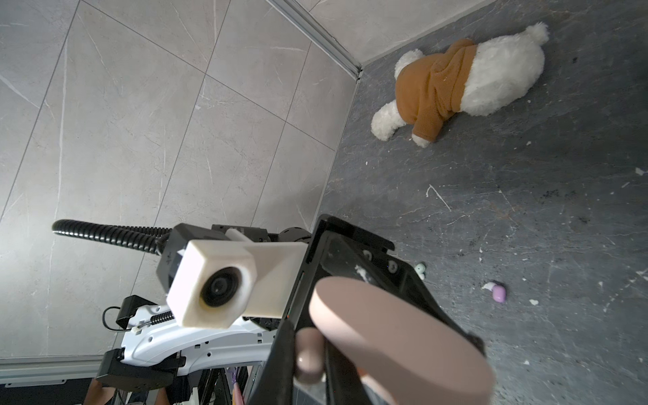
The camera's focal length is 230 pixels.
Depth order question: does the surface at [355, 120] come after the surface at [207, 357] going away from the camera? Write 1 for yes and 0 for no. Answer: 1
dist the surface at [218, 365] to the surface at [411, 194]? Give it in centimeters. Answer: That's roughly 47.8 centimeters.
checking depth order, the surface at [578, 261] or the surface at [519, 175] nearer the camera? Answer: That's the surface at [578, 261].
